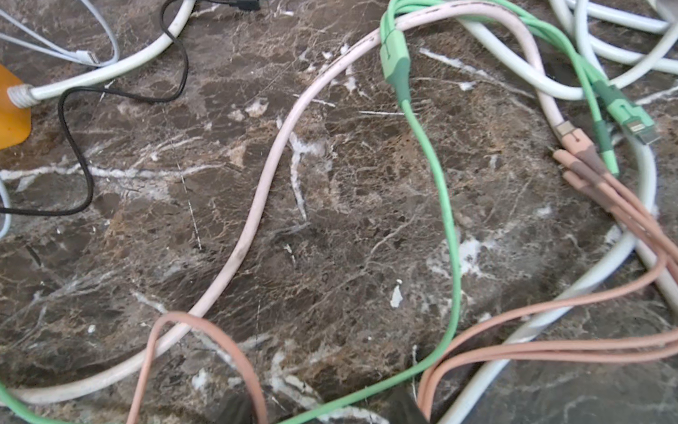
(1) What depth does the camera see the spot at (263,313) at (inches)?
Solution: The depth is 6.7 in.
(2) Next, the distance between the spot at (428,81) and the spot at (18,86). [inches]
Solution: That's roughly 10.7 in.
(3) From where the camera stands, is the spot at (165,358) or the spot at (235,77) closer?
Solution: The spot at (165,358) sits closer.
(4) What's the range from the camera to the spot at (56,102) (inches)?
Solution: Around 8.5 in.
